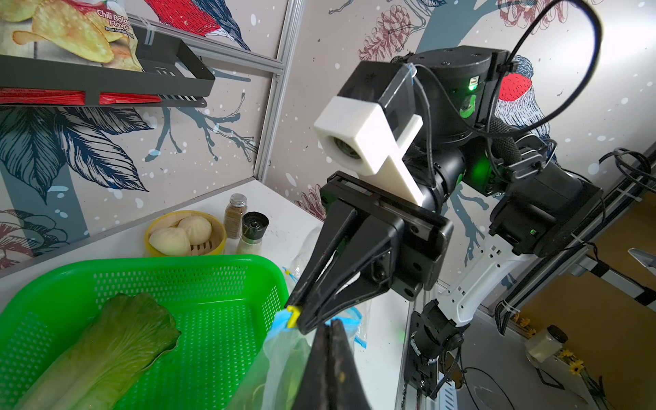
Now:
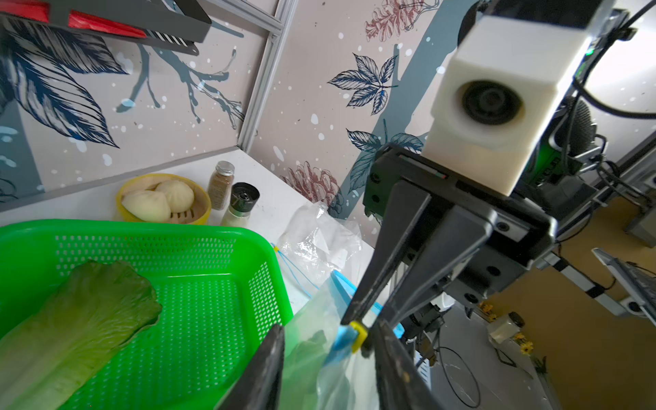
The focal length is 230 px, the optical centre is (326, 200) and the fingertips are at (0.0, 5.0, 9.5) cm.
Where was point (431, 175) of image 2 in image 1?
[360, 194]
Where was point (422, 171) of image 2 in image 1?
[355, 191]
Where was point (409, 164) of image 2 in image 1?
[345, 187]
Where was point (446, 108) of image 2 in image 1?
[330, 150]
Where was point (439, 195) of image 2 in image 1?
[361, 209]
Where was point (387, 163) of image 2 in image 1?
[330, 187]
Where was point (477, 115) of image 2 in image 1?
[348, 154]
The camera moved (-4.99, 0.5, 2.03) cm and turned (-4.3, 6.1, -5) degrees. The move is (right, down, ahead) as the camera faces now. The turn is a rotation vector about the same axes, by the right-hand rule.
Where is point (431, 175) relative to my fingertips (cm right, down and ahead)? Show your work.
In image 1: (360, 194)
Lens distortion: small
Corrected for the turn = (360, 194) rotated by (4.3, -6.1, 5) degrees = (337, 179)
Disparity in x = 337 - 431 = -94 px
Pixels from centre = 337 - 326 = 11 px
Depth = (focal length · move right - pixels from centre · move ahead) / disparity = (230 · (-4.99) - 11 · 2.03) / (-94) = (-1147.7 - 22.33) / (-94) = -1170.03 / (-94) = 12.4 cm
Right of the camera ≈ 5.7 cm
Down from the camera ≈ -1.2 cm
From the fingertips = (right, down, depth) - fingertips = (5.7, -1.2, 12.4) - (0.0, 5.0, 9.5) = (5.7, -6.2, 2.9) cm
Is that point where the fingertips would close? no
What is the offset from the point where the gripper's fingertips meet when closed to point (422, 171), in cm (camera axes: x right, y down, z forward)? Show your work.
In image 1: (355, 191)
Lens distortion: small
Corrected for the turn = (355, 191) rotated by (4.3, -6.1, 5) degrees = (332, 175)
Disparity in x = 332 - 422 = -90 px
Pixels from centre = 332 - 326 = 6 px
Depth = (focal length · move right - pixels from centre · move ahead) / disparity = (230 · (-4.99) - 6 · 2.03) / (-90) = (-1147.7 - 12.18) / (-90) = -1159.88 / (-90) = 12.9 cm
Right of the camera = (x - centre x) · depth / focal length = (422 - 326) · 12.9 / 230 = 5.4 cm
Down from the camera = (y - centre y) · depth / focal length = (171 - 200) · 12.9 / 230 = -1.6 cm
From the fingertips = (right, down, depth) - fingertips = (5.4, -1.6, 12.9) - (0.0, 5.0, 9.5) = (5.4, -6.6, 3.4) cm
Is that point where the fingertips would close? no
